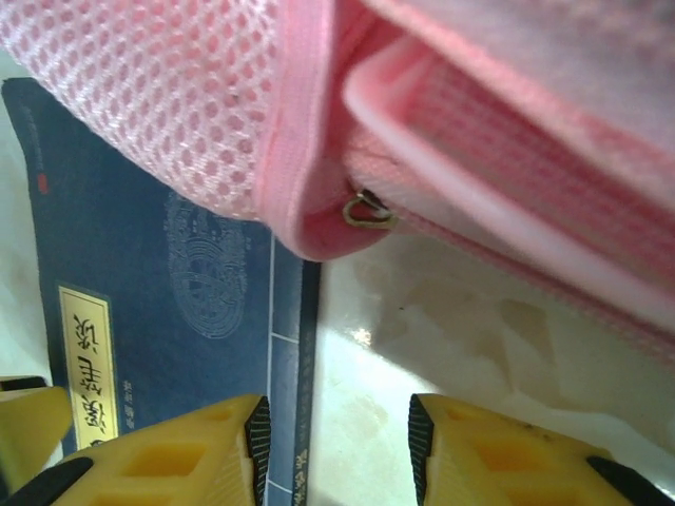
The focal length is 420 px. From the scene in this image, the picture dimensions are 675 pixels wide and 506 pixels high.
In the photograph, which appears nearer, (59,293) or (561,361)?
(561,361)

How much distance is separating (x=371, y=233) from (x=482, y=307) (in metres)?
0.032

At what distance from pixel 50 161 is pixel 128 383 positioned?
0.297 feet

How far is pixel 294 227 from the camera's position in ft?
0.214

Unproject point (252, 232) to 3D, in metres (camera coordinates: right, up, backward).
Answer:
(-0.024, 0.007, -0.116)

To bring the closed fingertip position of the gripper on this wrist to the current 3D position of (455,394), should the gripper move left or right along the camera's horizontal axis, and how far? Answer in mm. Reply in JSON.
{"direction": "right", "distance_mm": 27}

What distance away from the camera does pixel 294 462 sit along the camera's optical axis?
0.127m

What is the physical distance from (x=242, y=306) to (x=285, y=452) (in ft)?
0.155

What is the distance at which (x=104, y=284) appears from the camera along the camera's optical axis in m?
0.155

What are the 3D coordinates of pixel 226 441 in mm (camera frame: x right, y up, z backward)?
(-18, -30, -68)

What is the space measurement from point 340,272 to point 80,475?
0.069 metres

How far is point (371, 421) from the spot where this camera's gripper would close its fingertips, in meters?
0.023

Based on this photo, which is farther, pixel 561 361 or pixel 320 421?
pixel 320 421

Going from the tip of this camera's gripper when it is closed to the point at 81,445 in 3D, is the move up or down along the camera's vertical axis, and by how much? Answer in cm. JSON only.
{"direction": "down", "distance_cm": 4.9}

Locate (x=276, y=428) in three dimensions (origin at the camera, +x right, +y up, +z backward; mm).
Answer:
(-19, -52, -127)

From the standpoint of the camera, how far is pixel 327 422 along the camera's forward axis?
122mm

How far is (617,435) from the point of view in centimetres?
8.2

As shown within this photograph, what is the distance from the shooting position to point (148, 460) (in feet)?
0.225

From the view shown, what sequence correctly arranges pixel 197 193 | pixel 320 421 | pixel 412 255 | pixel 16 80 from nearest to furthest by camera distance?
1. pixel 197 193
2. pixel 412 255
3. pixel 320 421
4. pixel 16 80

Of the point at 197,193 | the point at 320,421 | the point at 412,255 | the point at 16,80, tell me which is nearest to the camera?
the point at 197,193

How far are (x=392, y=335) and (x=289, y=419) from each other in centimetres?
4.4

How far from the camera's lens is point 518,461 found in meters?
0.070

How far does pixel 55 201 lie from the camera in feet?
0.528

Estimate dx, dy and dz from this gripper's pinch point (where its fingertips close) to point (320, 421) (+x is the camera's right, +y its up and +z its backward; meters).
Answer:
(-0.006, -0.013, -0.030)

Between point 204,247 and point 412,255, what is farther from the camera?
point 204,247

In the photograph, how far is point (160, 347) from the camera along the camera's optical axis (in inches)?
5.74

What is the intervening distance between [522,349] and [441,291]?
0.069 feet
